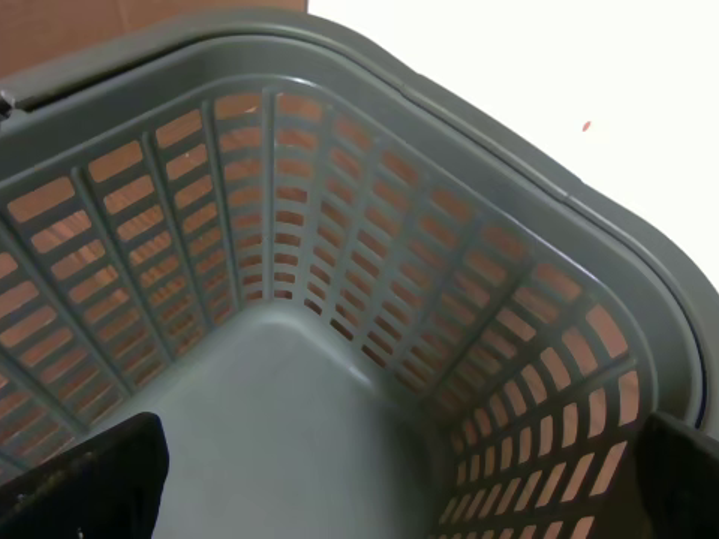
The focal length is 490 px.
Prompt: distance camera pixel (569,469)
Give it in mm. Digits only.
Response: 199

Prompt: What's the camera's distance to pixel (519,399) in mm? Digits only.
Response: 273

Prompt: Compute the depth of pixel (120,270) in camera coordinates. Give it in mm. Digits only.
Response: 268

